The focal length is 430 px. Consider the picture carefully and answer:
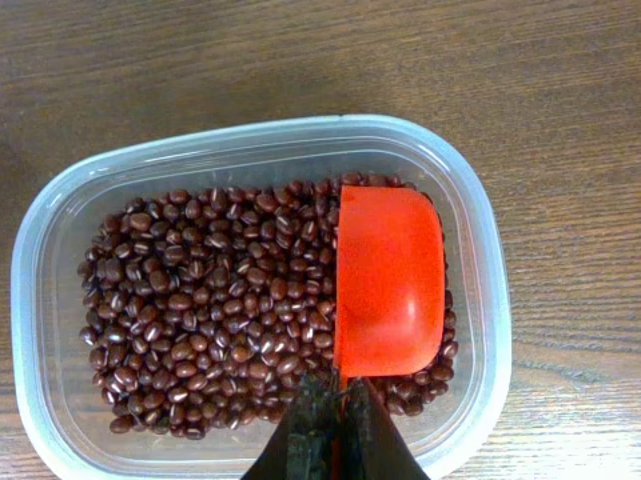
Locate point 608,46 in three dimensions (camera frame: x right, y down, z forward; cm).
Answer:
(13.7, -9.2, 19.6)

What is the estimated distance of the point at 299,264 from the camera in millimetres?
168

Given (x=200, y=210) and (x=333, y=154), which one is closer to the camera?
(x=333, y=154)

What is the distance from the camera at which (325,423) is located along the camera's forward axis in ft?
0.239

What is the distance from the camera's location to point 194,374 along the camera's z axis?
0.165m

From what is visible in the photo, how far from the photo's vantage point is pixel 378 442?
0.064 metres

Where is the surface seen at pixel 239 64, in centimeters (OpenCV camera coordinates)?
(-4.2, -9.2, 22.8)

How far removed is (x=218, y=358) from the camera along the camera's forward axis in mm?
165

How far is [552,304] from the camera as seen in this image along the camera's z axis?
7.52 inches

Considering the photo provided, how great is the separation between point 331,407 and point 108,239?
4.97 inches

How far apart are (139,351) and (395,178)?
0.378 ft

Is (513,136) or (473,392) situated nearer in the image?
(473,392)

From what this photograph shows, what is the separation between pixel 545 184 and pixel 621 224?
0.124ft

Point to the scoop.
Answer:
(386, 300)

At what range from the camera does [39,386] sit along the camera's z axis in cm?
15.0

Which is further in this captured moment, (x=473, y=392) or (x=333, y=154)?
(x=333, y=154)

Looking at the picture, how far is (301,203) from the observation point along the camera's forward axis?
0.566ft

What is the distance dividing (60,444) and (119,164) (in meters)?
0.096
